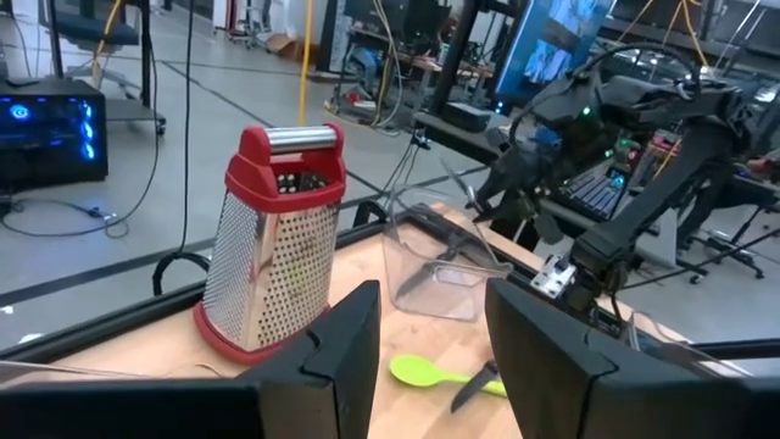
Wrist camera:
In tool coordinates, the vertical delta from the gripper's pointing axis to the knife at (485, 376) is 29.4cm down.
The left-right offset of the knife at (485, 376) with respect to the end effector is 10.5cm to the right.
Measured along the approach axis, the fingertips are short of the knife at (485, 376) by 30.3cm.
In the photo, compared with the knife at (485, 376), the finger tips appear higher.
